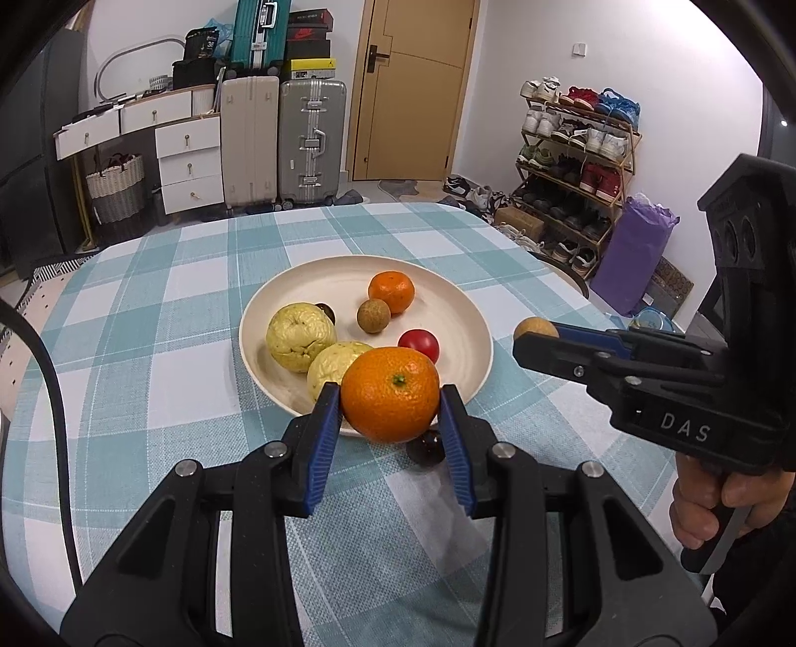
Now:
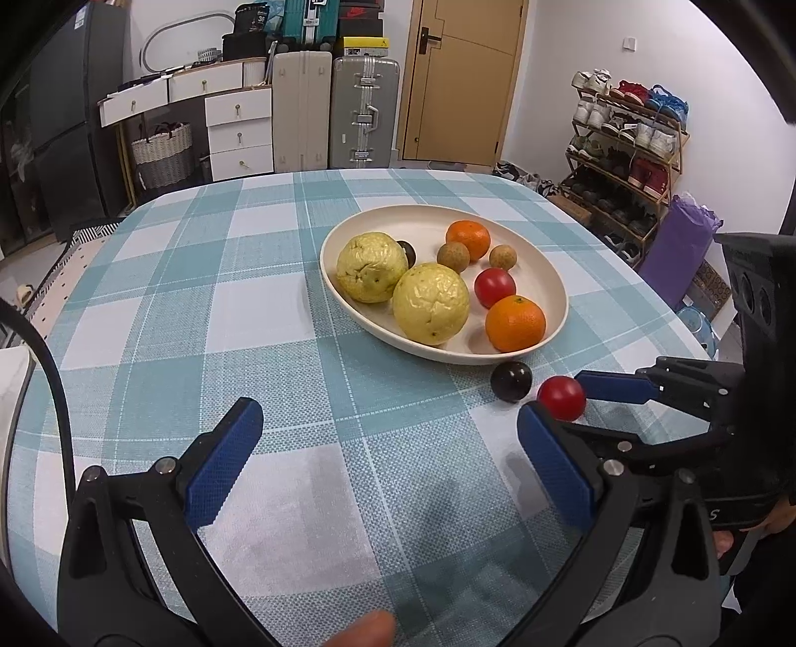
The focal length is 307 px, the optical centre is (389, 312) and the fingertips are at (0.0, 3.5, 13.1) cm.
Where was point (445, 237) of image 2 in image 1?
[367, 291]
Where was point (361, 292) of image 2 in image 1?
[284, 363]
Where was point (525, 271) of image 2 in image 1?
[452, 318]
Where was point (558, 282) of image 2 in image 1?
[484, 330]
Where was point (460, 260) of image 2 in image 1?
[378, 319]
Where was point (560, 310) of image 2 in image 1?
[485, 360]
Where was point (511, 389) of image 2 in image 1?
[428, 454]
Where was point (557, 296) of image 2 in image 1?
[483, 346]
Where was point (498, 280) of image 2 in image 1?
[419, 343]
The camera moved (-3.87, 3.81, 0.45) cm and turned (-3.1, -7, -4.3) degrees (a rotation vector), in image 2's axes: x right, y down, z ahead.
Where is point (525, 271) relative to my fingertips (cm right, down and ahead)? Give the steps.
Match in image 1: (452, 318)
Lens distortion: too large to triangulate
Depth by eye ≈ 29.0 cm
Right of the camera ≈ 13.9 cm
Down from the camera ≈ -4.1 cm
Offset = (right, down, depth) - fingertips = (13.9, -4.1, 29.0) - (0.0, 3.5, 13.1) = (13.9, -7.6, 15.9) cm
Between the fingers? no
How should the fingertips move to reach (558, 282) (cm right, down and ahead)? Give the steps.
Match in image 1: (484, 330)
Lens distortion: too large to triangulate
Depth by eye ≈ 25.2 cm
Right of the camera ≈ 15.6 cm
Down from the camera ≈ -2.7 cm
Offset = (right, down, depth) - fingertips = (15.6, -2.7, 25.2) - (0.0, 3.5, 13.1) = (15.6, -6.2, 12.1) cm
Between the fingers? no
